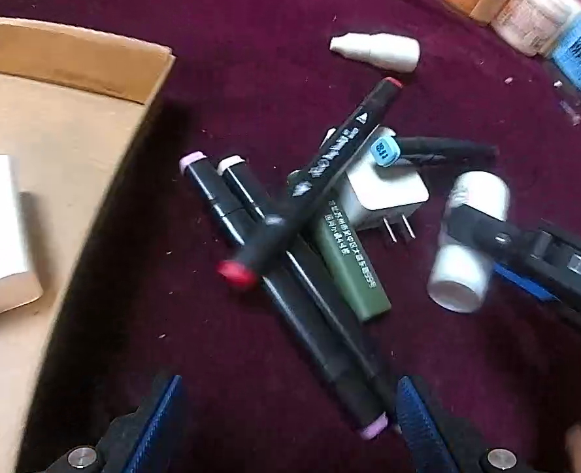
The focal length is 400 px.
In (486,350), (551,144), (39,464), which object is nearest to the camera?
(39,464)

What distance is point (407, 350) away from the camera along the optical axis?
0.592 feet

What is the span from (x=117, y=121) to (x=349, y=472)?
7.91 inches

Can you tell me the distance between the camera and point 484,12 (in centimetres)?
40.2

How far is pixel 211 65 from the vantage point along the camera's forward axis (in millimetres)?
233

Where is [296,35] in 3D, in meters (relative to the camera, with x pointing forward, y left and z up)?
(0.276, -0.004, 0.152)

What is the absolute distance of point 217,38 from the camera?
24.9 centimetres

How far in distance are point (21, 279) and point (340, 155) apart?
0.146m

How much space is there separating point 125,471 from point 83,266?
90mm

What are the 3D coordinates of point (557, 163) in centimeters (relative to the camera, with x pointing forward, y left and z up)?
(32.1, -25.5, 7.5)

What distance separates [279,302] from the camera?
160mm

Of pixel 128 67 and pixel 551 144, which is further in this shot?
pixel 551 144

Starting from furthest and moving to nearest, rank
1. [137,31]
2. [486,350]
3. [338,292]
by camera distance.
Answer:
[137,31], [486,350], [338,292]

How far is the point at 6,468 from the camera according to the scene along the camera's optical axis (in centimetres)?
9.9

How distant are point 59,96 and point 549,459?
350 millimetres

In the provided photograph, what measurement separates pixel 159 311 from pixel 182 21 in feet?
0.680

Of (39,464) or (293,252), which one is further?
(293,252)

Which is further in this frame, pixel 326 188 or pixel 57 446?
pixel 326 188

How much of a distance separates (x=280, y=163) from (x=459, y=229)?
97mm

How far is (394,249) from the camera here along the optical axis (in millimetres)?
206

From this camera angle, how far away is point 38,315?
132 millimetres

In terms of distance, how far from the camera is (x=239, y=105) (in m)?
0.222

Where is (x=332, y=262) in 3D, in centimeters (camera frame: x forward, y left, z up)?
(18.0, -1.9, -1.2)
